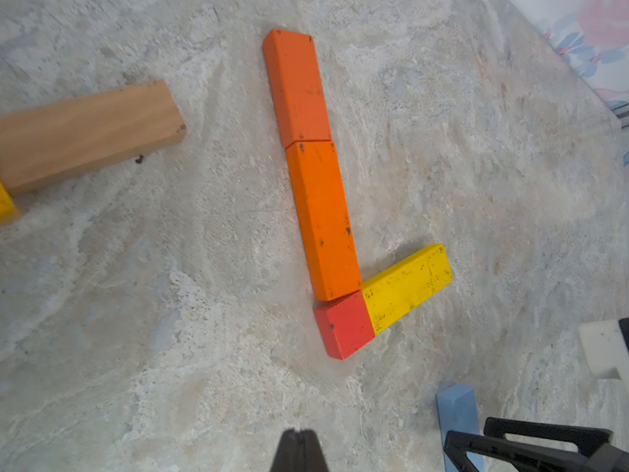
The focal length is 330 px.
How far does the light blue wooden block seen at (458, 411) sit to either side of the jaws, in centimetres?
The arm's lateral step to align the jaws with the light blue wooden block seen at (458, 411) is 11.9 cm to the right.
Does the end effector need a leftward or rightward shift to align with the small red square block seen at (344, 319)?
From the hand's current position, the small red square block seen at (344, 319) is to the right.
If I'm looking through this camera, how far away is the light blue wooden block seen at (458, 411), in centimetres?
In camera coordinates, the light blue wooden block seen at (458, 411) has a depth of 24.6 cm.
